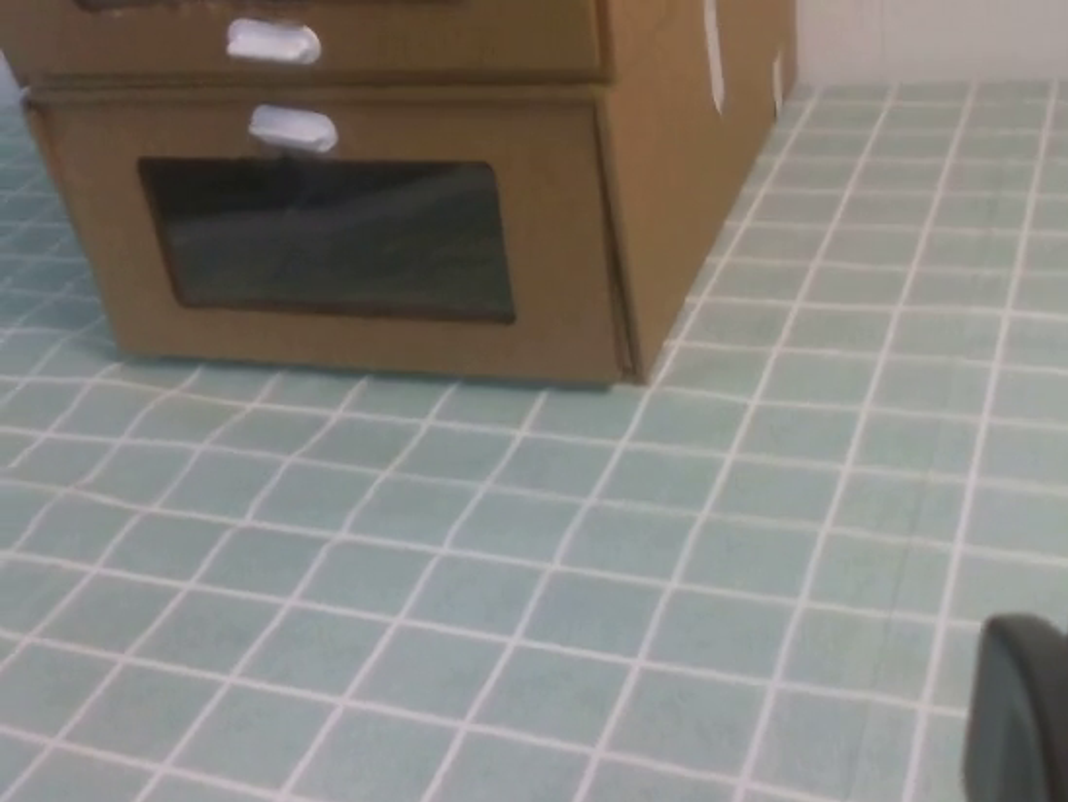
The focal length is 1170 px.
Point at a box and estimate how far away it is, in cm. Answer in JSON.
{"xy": [463, 232], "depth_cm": 50.6}
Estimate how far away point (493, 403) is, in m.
0.541
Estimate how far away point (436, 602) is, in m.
0.442
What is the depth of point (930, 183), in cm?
65.1
